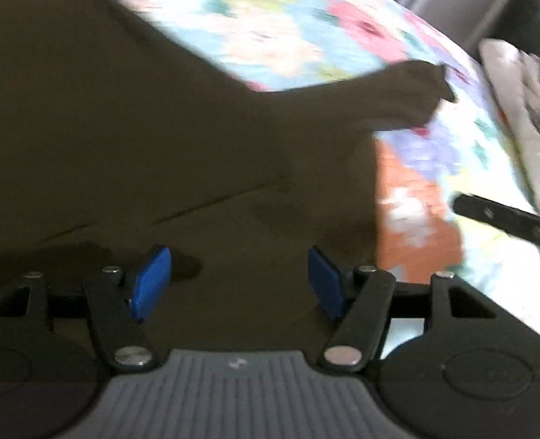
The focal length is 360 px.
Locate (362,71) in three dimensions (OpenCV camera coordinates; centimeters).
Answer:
(12.1, -18.4, 41.7)

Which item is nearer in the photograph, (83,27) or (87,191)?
(87,191)

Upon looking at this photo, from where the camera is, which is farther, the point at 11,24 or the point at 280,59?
the point at 280,59

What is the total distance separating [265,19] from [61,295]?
428mm

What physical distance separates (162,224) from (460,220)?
31.0cm

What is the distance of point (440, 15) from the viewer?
3.761ft

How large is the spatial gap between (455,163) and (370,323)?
40.7 centimetres

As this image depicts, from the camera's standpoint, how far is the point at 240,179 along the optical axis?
25.6 centimetres

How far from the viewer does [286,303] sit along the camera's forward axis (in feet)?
0.741

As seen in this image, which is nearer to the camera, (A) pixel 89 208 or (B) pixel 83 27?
(A) pixel 89 208

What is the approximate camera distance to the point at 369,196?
0.302 m

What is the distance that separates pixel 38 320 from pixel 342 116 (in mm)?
319

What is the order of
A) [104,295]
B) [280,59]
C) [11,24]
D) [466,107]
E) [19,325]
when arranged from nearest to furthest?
[19,325] < [104,295] < [11,24] < [280,59] < [466,107]

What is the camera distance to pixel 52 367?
5.3 centimetres

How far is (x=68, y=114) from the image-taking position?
0.221 m

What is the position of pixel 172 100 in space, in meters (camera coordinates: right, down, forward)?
(-0.077, -0.094, 0.266)

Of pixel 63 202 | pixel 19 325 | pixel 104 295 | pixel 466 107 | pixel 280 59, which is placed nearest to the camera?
pixel 19 325

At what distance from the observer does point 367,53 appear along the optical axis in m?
0.451

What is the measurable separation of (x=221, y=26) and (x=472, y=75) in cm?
58.6

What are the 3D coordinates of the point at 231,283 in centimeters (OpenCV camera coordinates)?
(-2.3, 3.9, 21.8)

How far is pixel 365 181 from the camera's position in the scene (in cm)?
30.7

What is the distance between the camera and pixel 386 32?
1.735 feet

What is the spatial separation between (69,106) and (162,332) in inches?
6.87
